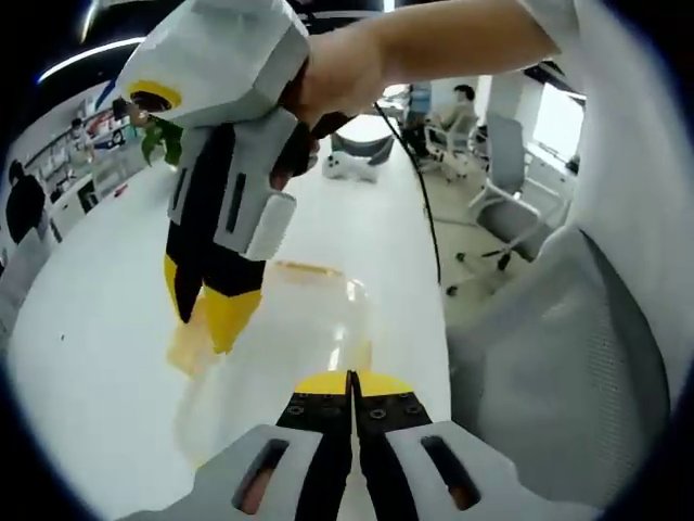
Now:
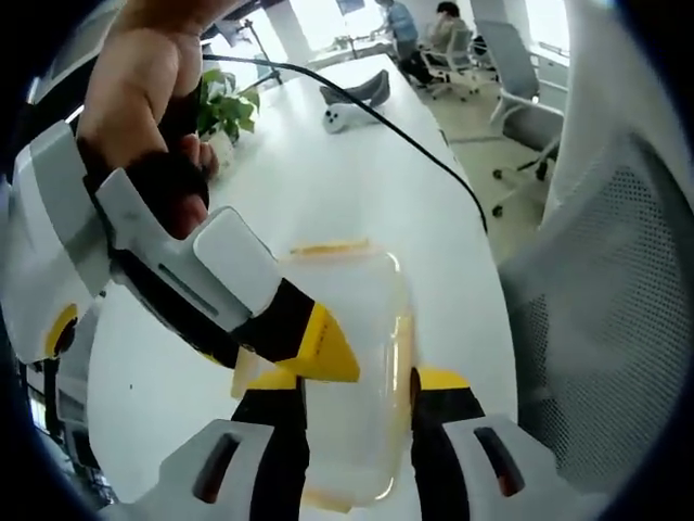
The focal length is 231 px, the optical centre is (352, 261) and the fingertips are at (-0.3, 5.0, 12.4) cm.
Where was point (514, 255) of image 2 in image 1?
[461, 324]
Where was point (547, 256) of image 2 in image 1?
[495, 320]
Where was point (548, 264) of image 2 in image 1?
[494, 327]
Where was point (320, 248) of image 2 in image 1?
[302, 265]
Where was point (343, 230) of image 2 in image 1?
[321, 258]
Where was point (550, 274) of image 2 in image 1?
[493, 336]
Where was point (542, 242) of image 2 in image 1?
[490, 310]
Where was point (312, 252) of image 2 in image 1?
[295, 267]
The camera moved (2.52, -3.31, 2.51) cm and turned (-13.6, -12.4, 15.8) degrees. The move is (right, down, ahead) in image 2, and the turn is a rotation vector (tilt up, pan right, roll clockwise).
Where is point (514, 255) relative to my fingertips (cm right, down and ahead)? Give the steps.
Match in image 1: (461, 324)
Lens distortion: too large to triangulate
Depth by eye: about 18.3 cm
Right of the camera: about 15.6 cm
Down from the camera: about -0.6 cm
Offset = (right, down, depth) - fingertips = (15.6, -0.6, 18.3) - (-0.3, 5.0, 12.4) = (15.9, -5.6, 5.9) cm
Between the fingers? no
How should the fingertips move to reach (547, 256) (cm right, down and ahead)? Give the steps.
Match in image 1: (495, 320)
Lens distortion: too large to triangulate
Depth by eye: about 13.9 cm
Right of the camera: about 15.9 cm
Down from the camera: about -0.4 cm
Offset = (right, down, depth) - fingertips = (15.9, -0.4, 13.9) - (-0.3, 5.0, 12.4) = (16.2, -5.4, 1.5) cm
Between the fingers? no
